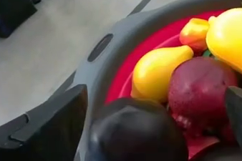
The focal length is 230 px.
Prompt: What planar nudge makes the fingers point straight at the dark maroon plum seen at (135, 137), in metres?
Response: 0.010 m left; 0.020 m down.

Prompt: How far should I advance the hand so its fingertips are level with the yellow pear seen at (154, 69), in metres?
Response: 0.070 m.

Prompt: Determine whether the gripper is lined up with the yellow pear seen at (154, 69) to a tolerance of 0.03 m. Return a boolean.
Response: True

